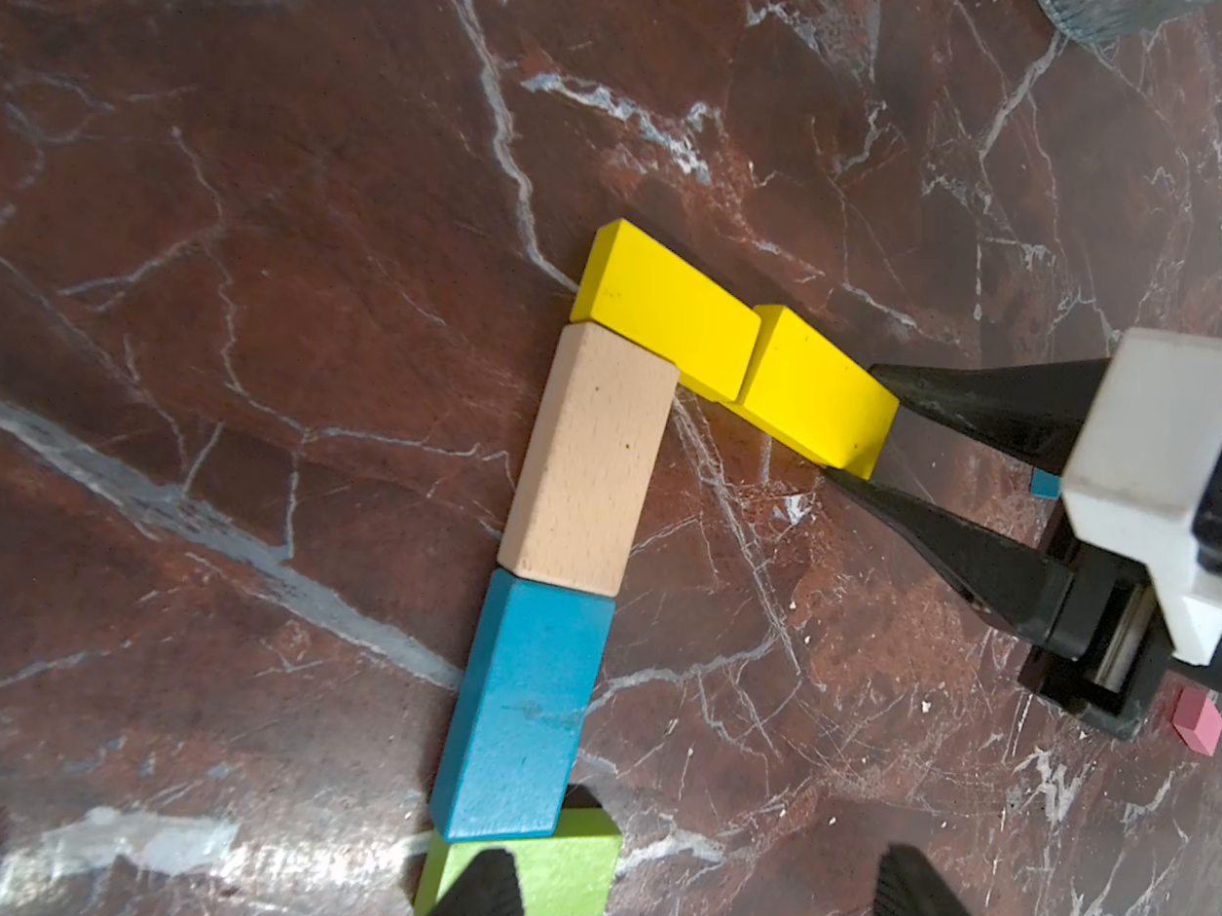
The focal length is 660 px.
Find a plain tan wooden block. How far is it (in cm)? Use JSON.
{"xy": [601, 419], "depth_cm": 16.1}
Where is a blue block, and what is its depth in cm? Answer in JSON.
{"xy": [542, 629], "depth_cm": 15.9}
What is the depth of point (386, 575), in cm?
15.1
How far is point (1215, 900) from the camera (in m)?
0.632
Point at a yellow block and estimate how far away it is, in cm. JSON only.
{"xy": [647, 292], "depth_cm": 16.6}
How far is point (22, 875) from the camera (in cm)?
12.1
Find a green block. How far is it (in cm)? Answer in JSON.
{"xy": [562, 864], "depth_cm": 17.4}
